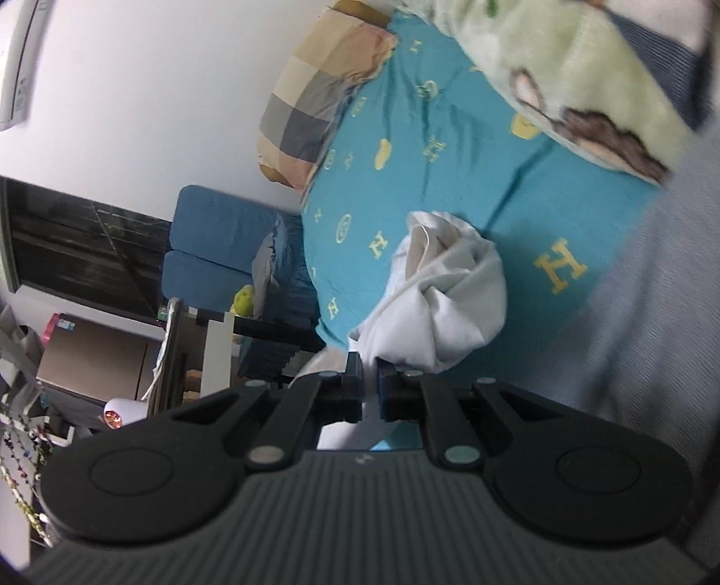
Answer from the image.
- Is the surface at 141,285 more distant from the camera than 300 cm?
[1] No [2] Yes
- 1
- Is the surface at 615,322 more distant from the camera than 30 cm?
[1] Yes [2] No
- 2
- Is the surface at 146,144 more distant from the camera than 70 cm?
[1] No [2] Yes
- 2
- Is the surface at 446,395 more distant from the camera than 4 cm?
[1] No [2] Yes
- 2
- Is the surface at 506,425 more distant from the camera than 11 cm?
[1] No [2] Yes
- 1
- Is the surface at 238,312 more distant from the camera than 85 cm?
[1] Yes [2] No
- 1
